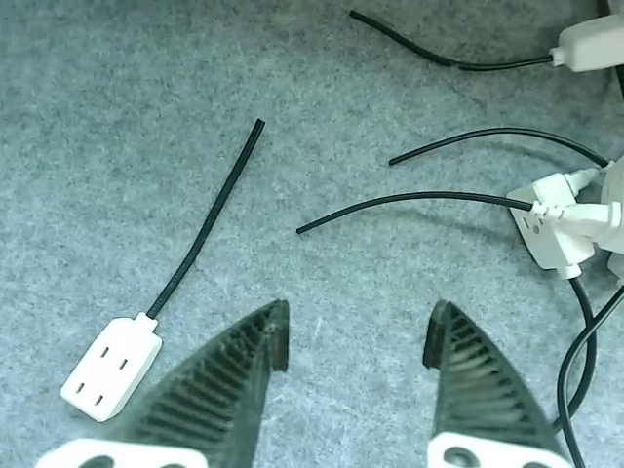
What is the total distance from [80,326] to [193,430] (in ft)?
0.68

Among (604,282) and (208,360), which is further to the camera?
(604,282)

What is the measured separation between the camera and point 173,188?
0.875 ft

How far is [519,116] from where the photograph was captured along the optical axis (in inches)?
10.84

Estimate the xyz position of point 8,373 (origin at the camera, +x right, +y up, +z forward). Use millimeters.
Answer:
(-180, -79, 250)

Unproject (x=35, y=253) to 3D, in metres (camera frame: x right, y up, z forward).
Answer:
(-0.170, -0.011, 0.260)

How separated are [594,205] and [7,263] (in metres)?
0.33

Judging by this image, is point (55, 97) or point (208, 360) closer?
point (208, 360)

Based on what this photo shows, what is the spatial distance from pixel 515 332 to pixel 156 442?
0.23 m

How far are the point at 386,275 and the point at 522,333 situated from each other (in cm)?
8.5

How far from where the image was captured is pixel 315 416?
0.25 meters

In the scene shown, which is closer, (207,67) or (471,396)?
(471,396)

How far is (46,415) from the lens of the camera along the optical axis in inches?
9.76

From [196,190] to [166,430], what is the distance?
7.93 inches

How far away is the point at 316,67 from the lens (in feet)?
0.92

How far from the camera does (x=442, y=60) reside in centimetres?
27.7

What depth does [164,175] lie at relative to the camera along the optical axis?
0.878 feet

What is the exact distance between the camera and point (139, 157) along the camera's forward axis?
269mm

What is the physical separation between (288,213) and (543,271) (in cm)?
15.6

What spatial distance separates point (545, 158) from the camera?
0.891 feet

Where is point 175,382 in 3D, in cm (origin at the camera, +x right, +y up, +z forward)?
(-3.1, -3.1, 9.3)
